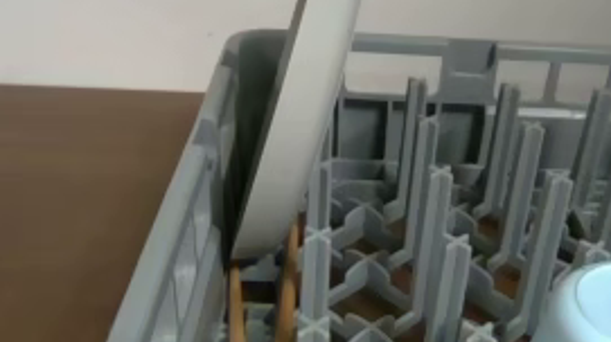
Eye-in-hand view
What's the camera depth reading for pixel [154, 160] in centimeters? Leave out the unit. 52.5
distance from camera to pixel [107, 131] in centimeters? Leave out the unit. 56.3
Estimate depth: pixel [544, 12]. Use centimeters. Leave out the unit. 58.9
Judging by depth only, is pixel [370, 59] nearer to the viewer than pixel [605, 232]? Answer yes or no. No
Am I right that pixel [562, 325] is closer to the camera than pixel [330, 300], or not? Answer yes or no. Yes
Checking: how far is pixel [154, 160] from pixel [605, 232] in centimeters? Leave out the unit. 30.4
